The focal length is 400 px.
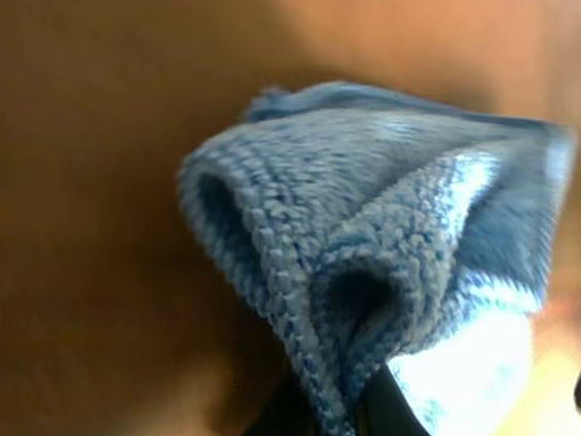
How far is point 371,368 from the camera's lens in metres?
0.073

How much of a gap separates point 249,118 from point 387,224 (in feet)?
0.144

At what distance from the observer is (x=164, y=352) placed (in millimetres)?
97

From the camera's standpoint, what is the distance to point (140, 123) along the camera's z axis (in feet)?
0.289

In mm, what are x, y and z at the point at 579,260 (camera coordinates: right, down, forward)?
(252, 38, 325)

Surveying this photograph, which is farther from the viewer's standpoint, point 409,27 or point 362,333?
point 409,27

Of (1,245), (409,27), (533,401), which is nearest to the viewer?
(1,245)

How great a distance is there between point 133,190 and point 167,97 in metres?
0.022

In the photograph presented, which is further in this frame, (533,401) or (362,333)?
(533,401)

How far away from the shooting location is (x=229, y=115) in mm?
101

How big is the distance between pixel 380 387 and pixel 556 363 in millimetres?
333

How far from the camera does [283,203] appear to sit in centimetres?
8.1

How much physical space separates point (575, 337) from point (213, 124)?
39.7 cm

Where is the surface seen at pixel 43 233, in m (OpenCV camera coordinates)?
(-0.045, 0.003, 0.080)

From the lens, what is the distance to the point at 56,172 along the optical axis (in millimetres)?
80

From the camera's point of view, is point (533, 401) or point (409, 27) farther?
point (533, 401)

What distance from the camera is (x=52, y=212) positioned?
0.080 meters

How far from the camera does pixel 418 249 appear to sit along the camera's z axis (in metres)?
0.082

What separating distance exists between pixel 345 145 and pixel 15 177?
65 millimetres

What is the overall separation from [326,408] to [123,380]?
0.157 ft

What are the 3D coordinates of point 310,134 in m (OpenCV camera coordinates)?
(0.005, -0.019, 0.094)

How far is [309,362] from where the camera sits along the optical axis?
0.072 metres

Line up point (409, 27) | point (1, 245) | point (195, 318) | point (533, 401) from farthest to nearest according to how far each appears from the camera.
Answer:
point (533, 401) → point (409, 27) → point (195, 318) → point (1, 245)
